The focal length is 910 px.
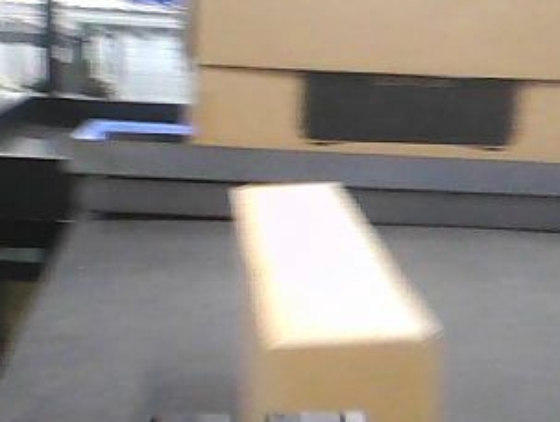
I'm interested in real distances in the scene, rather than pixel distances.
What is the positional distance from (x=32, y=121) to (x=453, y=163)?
3.587 ft

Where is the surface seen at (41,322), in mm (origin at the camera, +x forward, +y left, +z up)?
(696, 184, -86)

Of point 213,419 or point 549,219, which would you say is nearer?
point 213,419

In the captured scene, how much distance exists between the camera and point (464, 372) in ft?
2.14

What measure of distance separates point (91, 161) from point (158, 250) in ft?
0.48

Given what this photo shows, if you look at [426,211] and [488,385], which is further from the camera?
[426,211]

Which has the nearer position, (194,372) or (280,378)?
(280,378)

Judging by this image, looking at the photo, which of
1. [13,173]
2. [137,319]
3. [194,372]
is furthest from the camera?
[13,173]

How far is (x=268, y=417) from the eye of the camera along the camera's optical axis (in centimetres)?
11.2

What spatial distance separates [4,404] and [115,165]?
432 mm

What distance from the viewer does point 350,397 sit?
0.30m

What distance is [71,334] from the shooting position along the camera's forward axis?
67.8 cm

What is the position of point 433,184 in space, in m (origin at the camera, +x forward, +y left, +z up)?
(0.999, -0.165, 0.029)

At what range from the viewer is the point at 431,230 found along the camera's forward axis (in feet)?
3.27

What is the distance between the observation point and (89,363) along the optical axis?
0.63 metres

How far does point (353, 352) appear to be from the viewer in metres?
0.30

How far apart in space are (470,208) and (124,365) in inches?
20.07

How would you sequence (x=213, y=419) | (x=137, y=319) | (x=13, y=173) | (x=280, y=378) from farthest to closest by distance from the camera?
(x=13, y=173)
(x=137, y=319)
(x=280, y=378)
(x=213, y=419)

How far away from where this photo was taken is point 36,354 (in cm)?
64.0

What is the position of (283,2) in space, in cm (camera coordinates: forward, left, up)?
(95.5, -0.3, 21.8)

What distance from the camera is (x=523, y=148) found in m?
1.04

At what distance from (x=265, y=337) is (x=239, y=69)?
68.7 centimetres

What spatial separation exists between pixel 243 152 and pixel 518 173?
0.30 meters
